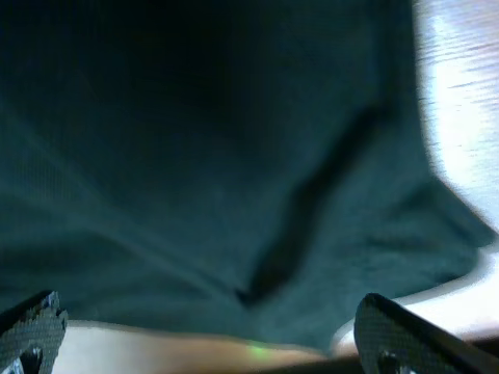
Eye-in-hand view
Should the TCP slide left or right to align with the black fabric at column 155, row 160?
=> Left.
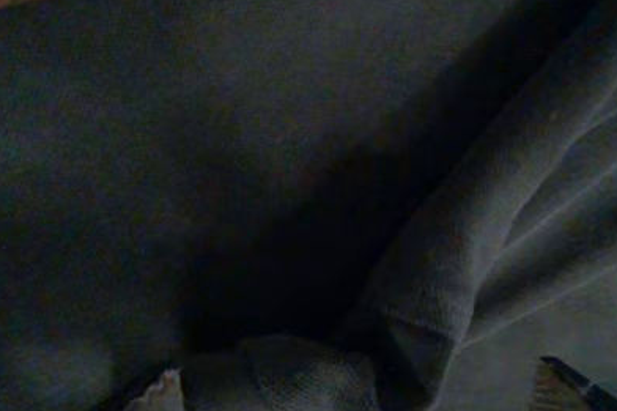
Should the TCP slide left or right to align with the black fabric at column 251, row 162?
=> Left.
